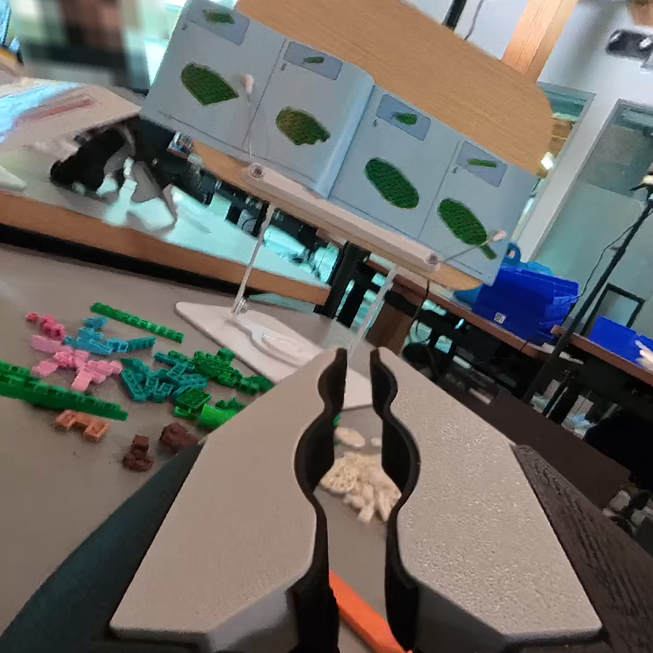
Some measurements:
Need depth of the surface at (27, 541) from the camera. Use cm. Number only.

20.3

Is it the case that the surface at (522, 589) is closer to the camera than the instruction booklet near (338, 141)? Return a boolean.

true

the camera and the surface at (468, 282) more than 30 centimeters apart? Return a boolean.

true

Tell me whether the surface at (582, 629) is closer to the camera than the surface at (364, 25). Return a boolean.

true

